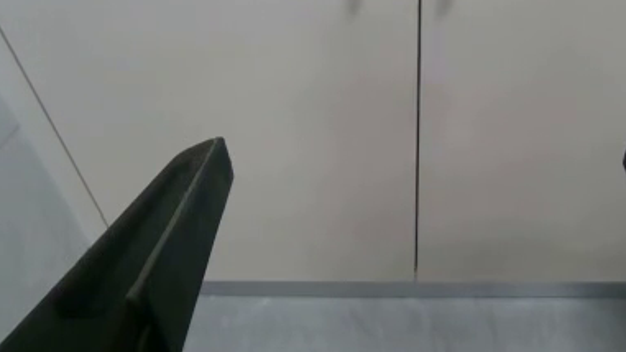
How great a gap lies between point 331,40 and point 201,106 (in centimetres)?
15.3

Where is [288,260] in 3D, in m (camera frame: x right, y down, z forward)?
(-0.029, 0.109, 0.703)

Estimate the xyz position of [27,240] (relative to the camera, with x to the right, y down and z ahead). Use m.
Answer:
(-0.299, 0.069, 0.607)

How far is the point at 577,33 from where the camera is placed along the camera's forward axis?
44.6 centimetres

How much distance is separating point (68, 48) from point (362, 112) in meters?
0.279

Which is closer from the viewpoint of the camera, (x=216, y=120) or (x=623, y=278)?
(x=216, y=120)

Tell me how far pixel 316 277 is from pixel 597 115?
0.411 meters

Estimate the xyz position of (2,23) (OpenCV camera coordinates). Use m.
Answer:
(-0.274, -0.136, 0.512)

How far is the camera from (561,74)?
1.563 ft

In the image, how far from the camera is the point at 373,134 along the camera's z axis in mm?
551

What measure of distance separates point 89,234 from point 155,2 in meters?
0.343

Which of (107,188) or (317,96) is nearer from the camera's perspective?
(317,96)

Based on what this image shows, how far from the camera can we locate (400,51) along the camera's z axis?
18.96 inches

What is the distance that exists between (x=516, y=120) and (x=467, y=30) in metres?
0.119

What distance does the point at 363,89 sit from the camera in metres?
0.514

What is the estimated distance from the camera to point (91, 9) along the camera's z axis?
49.0 cm

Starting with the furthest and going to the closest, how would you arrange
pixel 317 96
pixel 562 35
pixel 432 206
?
pixel 432 206 > pixel 317 96 > pixel 562 35

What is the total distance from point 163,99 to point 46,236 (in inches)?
8.73

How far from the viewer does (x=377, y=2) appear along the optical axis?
0.451 m

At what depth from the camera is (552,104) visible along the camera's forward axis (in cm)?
50.0

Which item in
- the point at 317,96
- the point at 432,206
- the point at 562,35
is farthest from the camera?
the point at 432,206

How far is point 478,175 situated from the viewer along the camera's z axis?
22.55 inches

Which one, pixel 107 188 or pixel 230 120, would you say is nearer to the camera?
pixel 230 120
